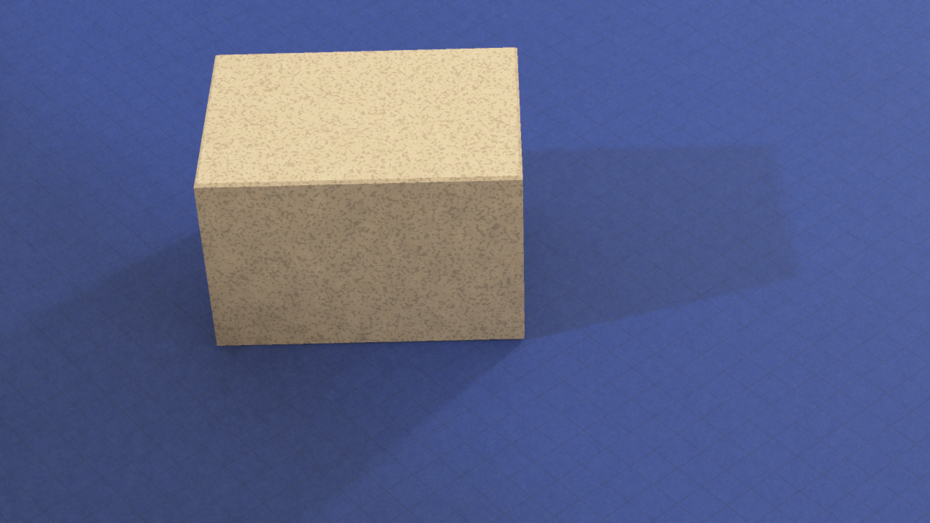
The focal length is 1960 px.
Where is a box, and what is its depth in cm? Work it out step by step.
Pixel: (363, 197)
Opposite edges: (196, 200), (522, 193)
Size in pixels = √((522 - 196)² + (200 - 193)²) = 326 px
Actual size ≈ 8.4 cm
Distance = focal length × actual size / size in pixels = 1960 × 8.4 / 326 = 50.5 cm
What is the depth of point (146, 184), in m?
0.592
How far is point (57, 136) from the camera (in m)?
0.612
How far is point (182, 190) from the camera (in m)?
0.590
